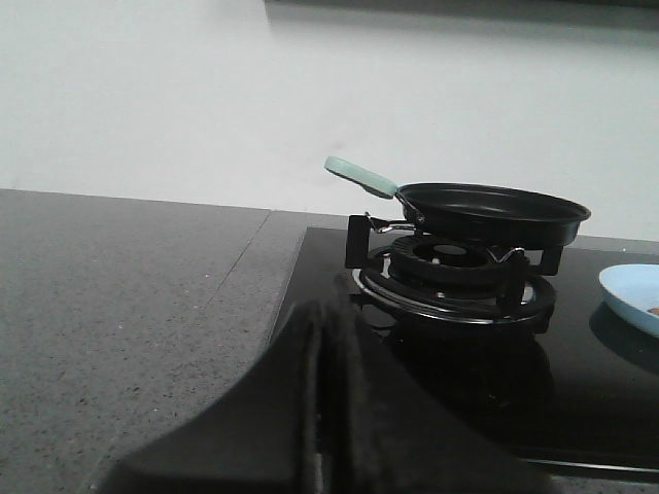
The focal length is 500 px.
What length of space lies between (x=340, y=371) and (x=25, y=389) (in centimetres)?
26.7

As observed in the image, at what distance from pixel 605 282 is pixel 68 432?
1.468 feet

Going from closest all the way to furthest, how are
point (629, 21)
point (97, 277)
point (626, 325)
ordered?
point (626, 325)
point (97, 277)
point (629, 21)

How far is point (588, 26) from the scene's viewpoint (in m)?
0.673

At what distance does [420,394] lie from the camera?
8.0 cm

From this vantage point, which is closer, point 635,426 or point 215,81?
point 635,426

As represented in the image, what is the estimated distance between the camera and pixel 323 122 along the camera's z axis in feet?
2.362

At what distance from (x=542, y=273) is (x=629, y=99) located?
0.366 metres

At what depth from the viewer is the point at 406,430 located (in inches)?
2.66

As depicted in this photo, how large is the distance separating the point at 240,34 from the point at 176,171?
0.216m

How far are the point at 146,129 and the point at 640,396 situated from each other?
0.664m

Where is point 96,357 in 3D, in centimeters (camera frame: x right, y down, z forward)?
(-15.0, 8.5, 32.5)

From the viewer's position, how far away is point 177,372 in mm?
314

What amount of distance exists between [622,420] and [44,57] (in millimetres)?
782

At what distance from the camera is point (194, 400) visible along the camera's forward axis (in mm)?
287

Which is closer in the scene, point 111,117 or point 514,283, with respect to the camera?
point 514,283

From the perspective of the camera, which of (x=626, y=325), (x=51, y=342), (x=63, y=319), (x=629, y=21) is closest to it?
(x=51, y=342)

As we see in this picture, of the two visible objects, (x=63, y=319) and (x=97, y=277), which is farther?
(x=97, y=277)

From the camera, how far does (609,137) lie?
71.1cm

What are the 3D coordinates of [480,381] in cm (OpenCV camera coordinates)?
(9.6, 10.0, 32.4)

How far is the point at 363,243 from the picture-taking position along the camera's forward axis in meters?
0.457

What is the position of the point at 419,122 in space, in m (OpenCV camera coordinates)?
(0.126, -0.143, 0.715)

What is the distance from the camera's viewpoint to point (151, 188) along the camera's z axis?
2.478 ft
